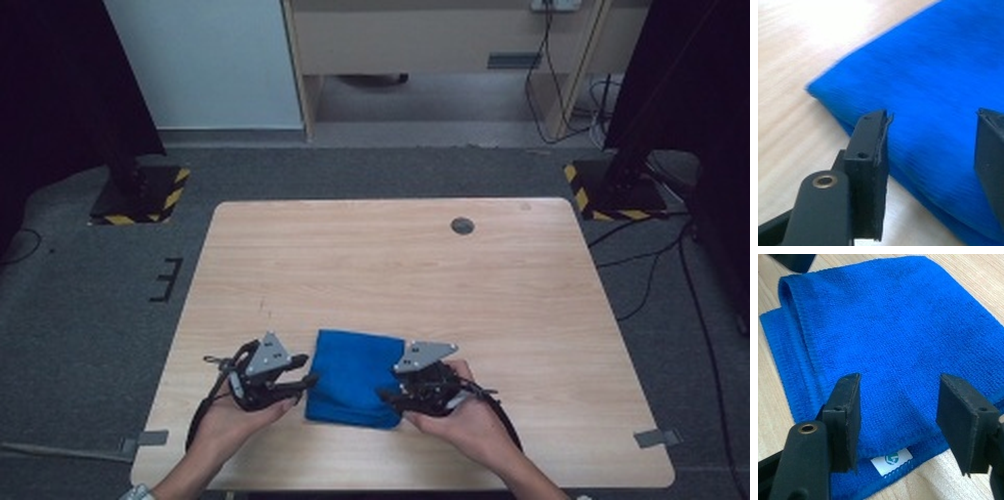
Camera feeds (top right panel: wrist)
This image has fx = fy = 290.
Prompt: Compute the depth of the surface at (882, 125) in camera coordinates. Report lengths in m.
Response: 0.095 m

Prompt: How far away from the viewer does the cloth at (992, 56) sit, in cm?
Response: 17.7 cm

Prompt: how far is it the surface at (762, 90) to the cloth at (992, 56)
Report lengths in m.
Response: 0.151 m

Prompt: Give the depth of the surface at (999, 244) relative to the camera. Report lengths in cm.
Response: 10.3 cm

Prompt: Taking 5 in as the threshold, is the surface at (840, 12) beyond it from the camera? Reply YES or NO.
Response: YES

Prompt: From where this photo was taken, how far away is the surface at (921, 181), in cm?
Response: 12.4 cm

